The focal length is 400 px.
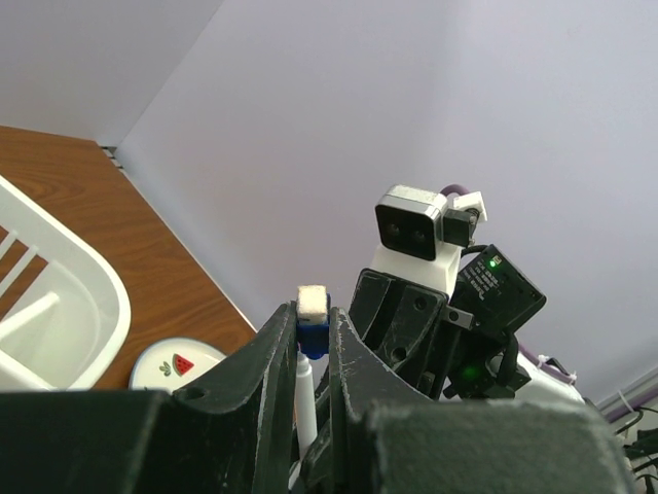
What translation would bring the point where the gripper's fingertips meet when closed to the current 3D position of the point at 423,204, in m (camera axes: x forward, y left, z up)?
(0.095, -0.061, 0.052)

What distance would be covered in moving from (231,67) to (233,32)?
6.9cm

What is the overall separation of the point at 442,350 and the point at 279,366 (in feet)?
0.629

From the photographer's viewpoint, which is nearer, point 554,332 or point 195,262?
point 554,332

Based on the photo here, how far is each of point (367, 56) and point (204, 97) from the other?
0.355 m

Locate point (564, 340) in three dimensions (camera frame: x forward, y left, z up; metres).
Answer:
(0.692, -0.399, -0.156)

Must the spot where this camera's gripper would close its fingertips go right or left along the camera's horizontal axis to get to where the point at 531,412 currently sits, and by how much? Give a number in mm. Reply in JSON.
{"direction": "right", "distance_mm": 25}

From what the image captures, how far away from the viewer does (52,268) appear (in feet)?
1.270

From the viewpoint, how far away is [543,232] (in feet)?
2.244

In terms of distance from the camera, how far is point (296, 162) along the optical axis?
80.0 centimetres

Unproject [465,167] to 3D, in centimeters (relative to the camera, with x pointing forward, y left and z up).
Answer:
(71.0, -23.0, 14.7)

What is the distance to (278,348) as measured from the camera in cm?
10.2

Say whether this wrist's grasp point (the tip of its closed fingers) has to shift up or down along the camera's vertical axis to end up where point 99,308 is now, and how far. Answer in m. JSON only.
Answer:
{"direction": "down", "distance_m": 0.031}

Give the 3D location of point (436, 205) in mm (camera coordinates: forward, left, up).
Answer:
(243, -61, 27)

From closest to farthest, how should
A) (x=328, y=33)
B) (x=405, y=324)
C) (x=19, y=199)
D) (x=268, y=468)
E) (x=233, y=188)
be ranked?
(x=268, y=468), (x=405, y=324), (x=19, y=199), (x=328, y=33), (x=233, y=188)

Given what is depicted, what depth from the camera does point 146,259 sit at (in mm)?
700

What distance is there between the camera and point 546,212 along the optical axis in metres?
0.679

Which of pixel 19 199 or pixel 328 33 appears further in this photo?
pixel 328 33

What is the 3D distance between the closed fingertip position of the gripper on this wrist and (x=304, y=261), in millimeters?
670

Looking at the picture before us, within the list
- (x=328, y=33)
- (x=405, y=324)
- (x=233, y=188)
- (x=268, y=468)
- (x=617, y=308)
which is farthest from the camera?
(x=233, y=188)

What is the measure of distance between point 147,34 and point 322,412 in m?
0.803

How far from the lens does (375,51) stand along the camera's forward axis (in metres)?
0.734

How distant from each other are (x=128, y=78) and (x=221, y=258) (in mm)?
403

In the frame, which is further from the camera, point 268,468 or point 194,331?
point 194,331

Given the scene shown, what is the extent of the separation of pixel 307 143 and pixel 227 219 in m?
0.238

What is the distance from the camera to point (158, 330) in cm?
60.6

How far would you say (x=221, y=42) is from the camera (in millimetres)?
819
